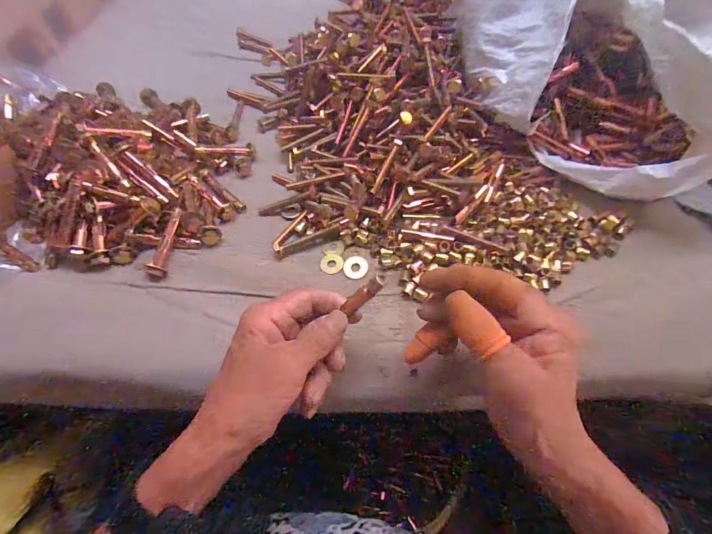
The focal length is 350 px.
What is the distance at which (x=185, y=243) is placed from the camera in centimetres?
32.1

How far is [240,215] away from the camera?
0.352 metres

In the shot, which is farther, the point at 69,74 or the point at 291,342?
the point at 69,74

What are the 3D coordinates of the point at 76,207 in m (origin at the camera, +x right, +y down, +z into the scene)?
(-0.241, -0.051, 0.303)

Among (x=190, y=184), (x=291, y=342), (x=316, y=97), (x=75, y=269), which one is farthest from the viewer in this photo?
(x=316, y=97)

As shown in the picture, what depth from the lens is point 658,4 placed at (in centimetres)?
25.3

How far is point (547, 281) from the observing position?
0.970 feet

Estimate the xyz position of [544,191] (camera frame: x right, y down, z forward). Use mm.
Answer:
(187, -75, 350)

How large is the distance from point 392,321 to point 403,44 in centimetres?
30.7

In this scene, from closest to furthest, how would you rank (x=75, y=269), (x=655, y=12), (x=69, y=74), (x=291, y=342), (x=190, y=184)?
(x=291, y=342)
(x=655, y=12)
(x=75, y=269)
(x=190, y=184)
(x=69, y=74)

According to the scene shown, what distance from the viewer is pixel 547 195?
0.347 m

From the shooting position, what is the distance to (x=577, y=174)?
1.095 ft

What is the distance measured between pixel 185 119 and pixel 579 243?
1.408 feet

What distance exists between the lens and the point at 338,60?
1.243ft

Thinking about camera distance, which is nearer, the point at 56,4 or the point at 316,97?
the point at 316,97

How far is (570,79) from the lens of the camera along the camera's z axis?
1.189 ft

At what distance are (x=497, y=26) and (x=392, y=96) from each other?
0.124m

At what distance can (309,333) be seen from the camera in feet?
0.742

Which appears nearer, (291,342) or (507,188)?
(291,342)

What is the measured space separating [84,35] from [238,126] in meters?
0.311

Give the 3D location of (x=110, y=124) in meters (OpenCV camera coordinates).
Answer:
(-0.260, -0.151, 0.373)

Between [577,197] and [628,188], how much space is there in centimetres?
4.2

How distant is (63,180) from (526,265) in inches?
15.84
